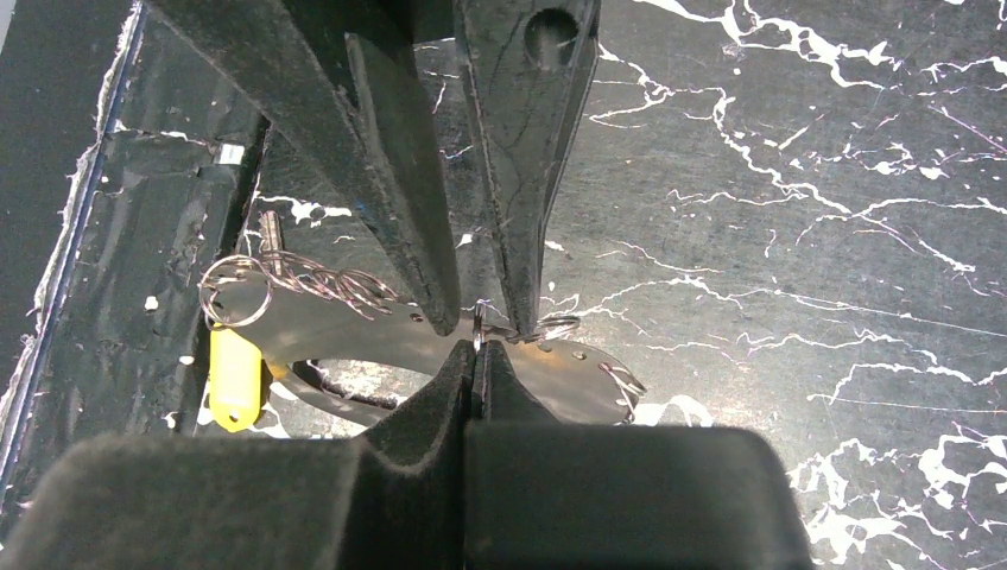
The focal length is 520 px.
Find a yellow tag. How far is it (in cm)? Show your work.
Pixel: (235, 355)
Edge pixels: (209, 380), (260, 380)
Apparent size = 260 − 209 = 51 px
Actual size ≈ 2.1 cm
Depth = focal length × actual size ÷ apparent size = 520 × 2.1 ÷ 51 = 21.4 cm
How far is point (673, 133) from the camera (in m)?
0.237
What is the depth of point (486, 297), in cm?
22.5
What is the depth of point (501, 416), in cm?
8.7
